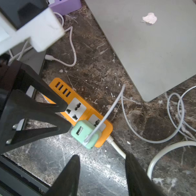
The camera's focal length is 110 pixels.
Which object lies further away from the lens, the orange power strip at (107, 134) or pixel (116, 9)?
pixel (116, 9)

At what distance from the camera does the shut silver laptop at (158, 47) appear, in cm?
about 23.5 centimetres

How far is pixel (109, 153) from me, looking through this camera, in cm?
about 22.7 centimetres

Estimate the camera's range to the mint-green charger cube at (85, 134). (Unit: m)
about 0.166 metres

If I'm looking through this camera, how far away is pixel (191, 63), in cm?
about 22.0 centimetres

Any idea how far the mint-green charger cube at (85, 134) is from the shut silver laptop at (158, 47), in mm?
about 227 millimetres

